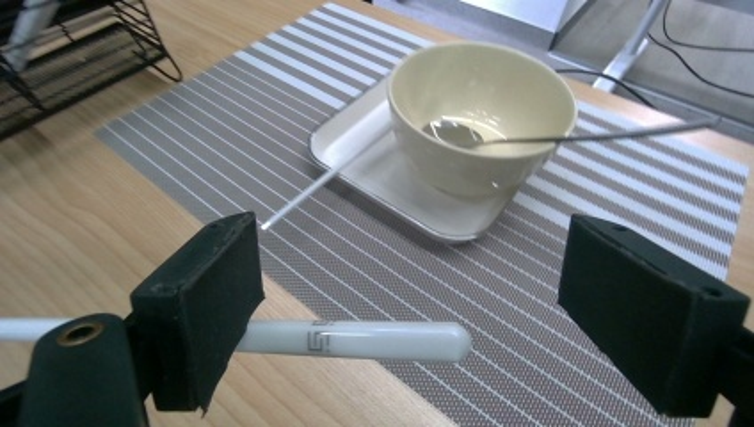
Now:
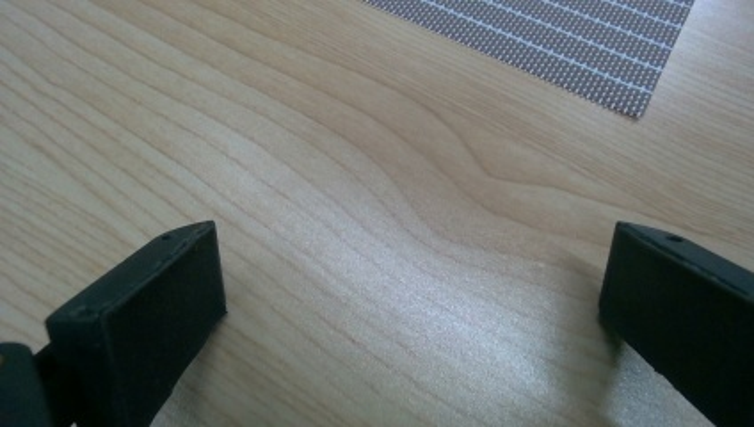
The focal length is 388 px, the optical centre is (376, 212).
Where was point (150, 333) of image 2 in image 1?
on the gripper
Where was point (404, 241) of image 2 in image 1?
out of view
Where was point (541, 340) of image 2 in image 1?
out of view
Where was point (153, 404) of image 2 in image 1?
on the gripper
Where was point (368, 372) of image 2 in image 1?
out of view
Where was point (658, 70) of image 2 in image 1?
out of view
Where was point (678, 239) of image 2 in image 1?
on the gripper
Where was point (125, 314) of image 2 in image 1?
on the gripper
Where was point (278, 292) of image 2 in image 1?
out of view
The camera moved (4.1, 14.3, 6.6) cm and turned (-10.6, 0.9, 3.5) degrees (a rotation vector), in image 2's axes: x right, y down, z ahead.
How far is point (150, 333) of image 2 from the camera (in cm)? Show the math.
Match in image 1: it moves with the camera, so can't triangulate
Depth by eye ≈ 6.1 cm
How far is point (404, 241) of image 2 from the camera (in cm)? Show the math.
Match in image 1: out of view, so can't triangulate
Depth by eye ≈ 10.3 cm
